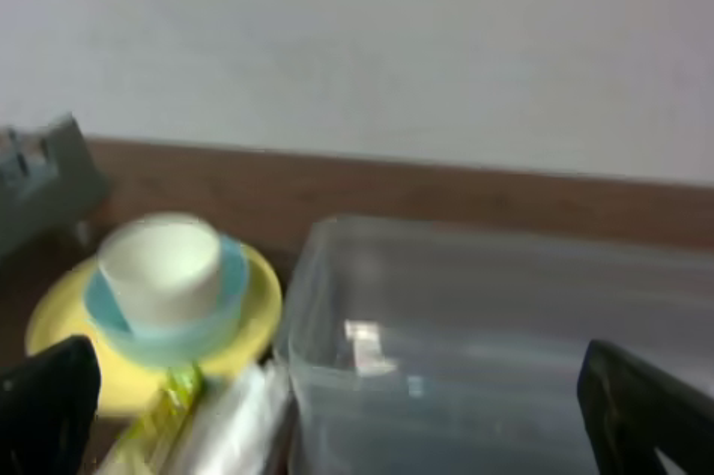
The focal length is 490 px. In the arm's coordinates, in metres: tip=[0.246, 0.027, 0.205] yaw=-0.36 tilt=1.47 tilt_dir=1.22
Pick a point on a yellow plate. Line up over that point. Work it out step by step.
Yellow plate: at (57, 322)
Where the gripper would land: below the image
Gap right in the image ~ -0.223 m
Gap up in the image ~ 0.211 m
Image right, in the arm's axes = (cos(yaw), sin(yaw)) = (cos(-0.36), sin(-0.36)) = (0.936, -0.352)
Image up, in the arm's axes = (-sin(yaw), cos(yaw)) = (0.352, 0.936)
Move = gap right * image right + gap up * image up = -0.223 * (0.936, -0.352) + 0.211 * (0.352, 0.936) = (-0.134, 0.276) m
Goal = tip + move = (0.246, 0.027) + (-0.134, 0.276) = (0.112, 0.303) m
Length of the move = sqrt((-0.134)**2 + 0.276**2) = 0.307 m
Lined up before moving (within 0.02 m)? 0.307 >= 0.02, so no
